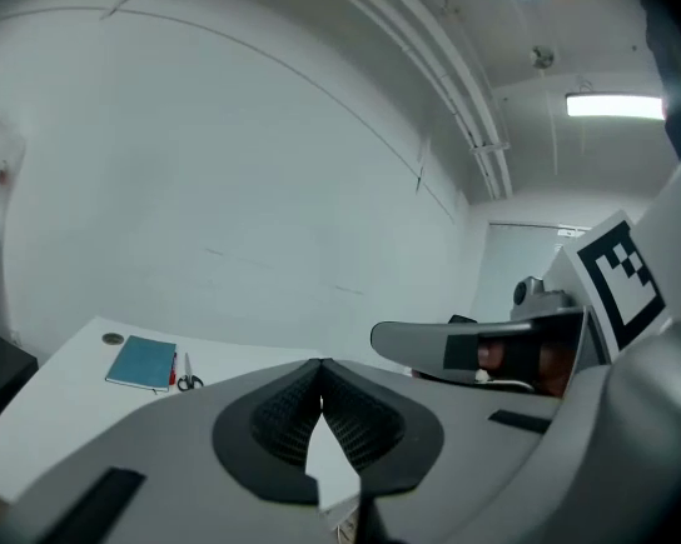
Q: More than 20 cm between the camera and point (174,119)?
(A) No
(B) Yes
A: B
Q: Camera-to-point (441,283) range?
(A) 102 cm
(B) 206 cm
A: B
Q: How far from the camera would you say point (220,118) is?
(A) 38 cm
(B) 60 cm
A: B
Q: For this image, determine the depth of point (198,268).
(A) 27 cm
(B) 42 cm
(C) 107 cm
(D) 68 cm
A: D
